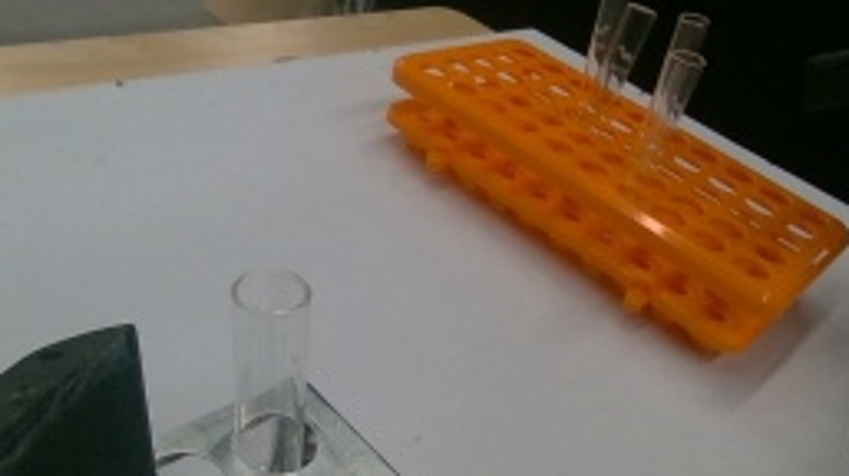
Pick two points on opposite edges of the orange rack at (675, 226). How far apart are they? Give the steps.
True size ≈ 24.0 cm
Edge pixels: (394, 66), (794, 299)
Size in the image = sqrt((794 - 394)^2 + (299 - 66)^2) = 463 px
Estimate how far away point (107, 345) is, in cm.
8.0
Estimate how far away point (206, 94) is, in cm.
42.3
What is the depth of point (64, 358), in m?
0.077
